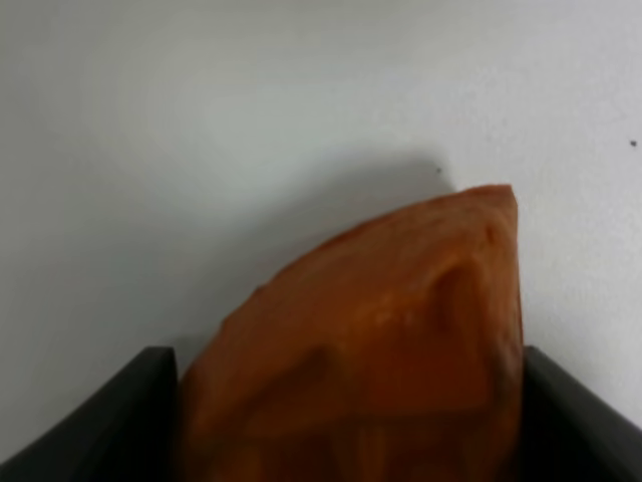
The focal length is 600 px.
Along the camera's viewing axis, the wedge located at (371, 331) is 8.8 centimetres out.
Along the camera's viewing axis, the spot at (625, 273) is 12.1 centimetres out.
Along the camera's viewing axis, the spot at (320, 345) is 8.7 centimetres out.
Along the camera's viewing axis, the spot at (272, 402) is 8.6 centimetres out.
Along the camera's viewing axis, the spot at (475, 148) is 11.8 centimetres out.
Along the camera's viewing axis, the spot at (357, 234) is 10.9 centimetres out.
